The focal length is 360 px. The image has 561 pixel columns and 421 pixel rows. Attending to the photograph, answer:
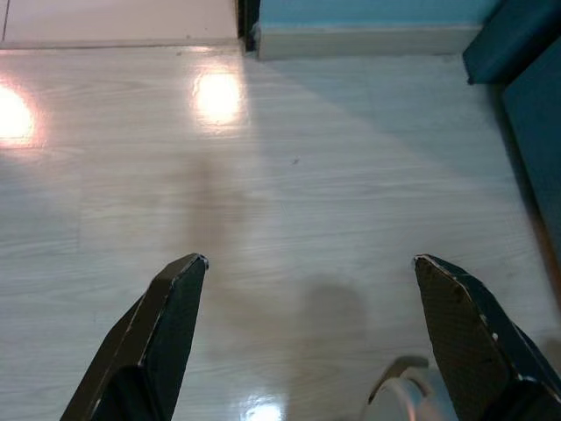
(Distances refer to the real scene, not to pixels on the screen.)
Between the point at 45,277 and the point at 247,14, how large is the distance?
0.54m

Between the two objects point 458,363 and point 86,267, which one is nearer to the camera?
point 458,363

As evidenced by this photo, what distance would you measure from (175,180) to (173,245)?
0.364 ft

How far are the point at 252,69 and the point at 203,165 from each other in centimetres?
22.7

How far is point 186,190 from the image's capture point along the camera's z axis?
587 mm

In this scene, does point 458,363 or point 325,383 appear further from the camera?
point 325,383

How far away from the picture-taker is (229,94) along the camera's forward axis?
0.66m

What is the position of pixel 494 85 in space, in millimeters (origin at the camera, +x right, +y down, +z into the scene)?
(474, -276, 792)

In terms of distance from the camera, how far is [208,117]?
2.096 feet

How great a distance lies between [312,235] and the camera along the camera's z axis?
1.896 ft

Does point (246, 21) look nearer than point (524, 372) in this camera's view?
No

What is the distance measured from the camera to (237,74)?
68.2cm

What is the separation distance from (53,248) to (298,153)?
41.7cm

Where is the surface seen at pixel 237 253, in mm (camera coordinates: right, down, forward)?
(-70, 69, 558)

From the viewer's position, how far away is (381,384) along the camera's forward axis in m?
0.51

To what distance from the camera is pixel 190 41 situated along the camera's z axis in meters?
0.69

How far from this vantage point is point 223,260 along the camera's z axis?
0.55m
